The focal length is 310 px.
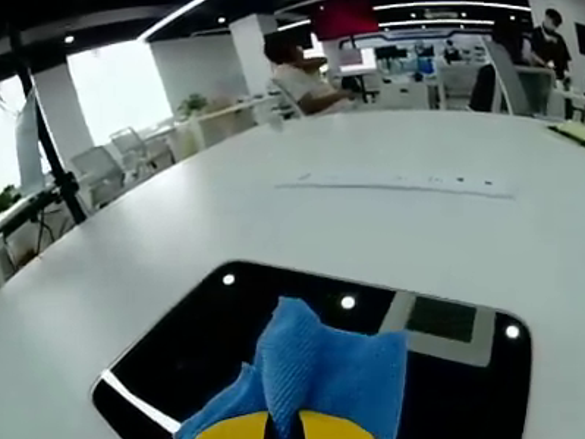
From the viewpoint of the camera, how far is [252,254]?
268mm

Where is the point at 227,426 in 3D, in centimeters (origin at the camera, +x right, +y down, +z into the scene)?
(-2.1, 6.8, 8.4)

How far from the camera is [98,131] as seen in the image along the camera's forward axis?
152.81 inches

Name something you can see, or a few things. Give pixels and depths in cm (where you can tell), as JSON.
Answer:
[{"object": "mirror glass", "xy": [205, 341]}, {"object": "cloth", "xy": [320, 367], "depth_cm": 11.6}]

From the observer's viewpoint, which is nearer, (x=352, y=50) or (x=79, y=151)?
(x=352, y=50)

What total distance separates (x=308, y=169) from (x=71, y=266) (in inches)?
15.00

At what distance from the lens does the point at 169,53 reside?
4742 mm

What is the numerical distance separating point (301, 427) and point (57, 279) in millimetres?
414

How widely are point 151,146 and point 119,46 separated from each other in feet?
7.42

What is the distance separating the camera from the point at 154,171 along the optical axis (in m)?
3.53

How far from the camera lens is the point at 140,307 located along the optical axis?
0.23 m

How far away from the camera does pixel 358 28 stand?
2334 millimetres

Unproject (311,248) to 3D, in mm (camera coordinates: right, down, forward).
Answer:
(16, 24, 255)

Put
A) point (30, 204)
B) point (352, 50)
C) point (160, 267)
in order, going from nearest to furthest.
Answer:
point (160, 267), point (30, 204), point (352, 50)

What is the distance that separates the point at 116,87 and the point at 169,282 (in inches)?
201.95

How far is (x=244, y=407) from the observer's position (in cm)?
10.5

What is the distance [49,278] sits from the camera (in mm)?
350

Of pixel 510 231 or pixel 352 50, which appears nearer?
pixel 510 231
